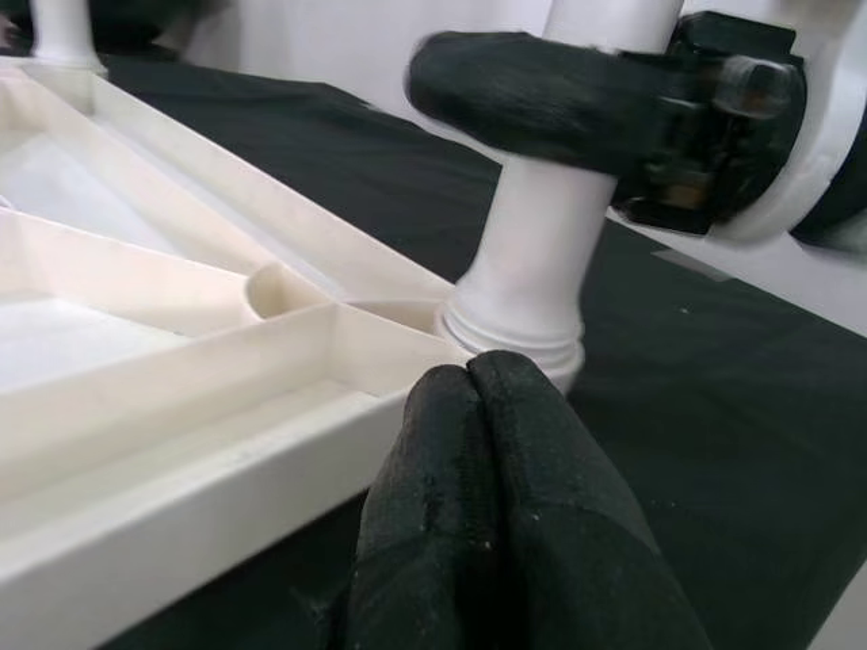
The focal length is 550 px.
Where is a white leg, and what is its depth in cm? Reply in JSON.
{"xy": [68, 46], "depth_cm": 40.7}
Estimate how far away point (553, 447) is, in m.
0.067
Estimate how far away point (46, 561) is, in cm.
10.5
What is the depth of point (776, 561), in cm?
19.4
